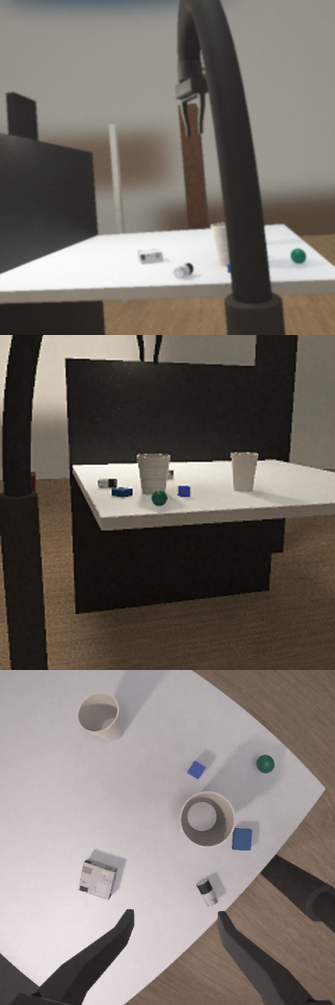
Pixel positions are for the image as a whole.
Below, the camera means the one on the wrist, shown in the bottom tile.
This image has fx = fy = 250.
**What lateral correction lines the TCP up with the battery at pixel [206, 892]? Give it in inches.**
Right: 2.3 inches.

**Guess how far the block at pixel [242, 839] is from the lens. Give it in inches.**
~18.4 inches.

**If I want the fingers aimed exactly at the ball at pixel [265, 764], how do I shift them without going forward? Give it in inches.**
Right: 6.4 inches; up: 6.0 inches.

